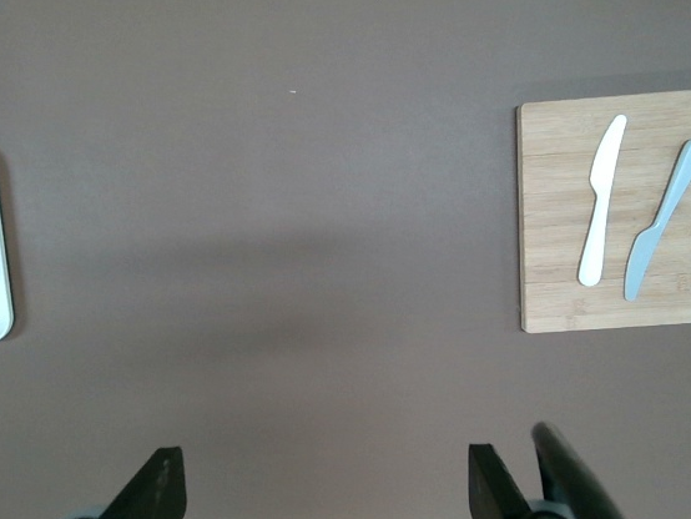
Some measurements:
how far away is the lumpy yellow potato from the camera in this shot I'd need a view that shows the lumpy yellow potato, and this one doesn't.
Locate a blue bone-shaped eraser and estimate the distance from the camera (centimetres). I don't see any blue bone-shaped eraser in this image.
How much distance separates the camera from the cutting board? approx. 49.5 cm
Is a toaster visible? no
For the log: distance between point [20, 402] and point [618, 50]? approx. 75.6 cm
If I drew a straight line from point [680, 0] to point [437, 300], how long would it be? approx. 38.3 cm
